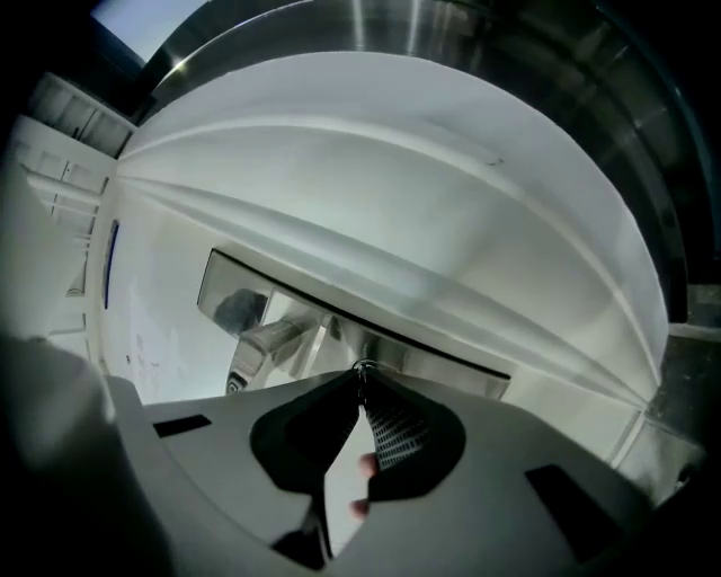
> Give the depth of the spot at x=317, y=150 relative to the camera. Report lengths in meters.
0.091m.
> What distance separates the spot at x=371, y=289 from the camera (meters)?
0.104m.
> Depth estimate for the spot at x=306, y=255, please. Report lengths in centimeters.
10.6cm.
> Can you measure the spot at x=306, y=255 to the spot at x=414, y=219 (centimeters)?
6.9cm.
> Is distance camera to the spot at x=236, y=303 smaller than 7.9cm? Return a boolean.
False
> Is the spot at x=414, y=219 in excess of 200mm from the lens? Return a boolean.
False
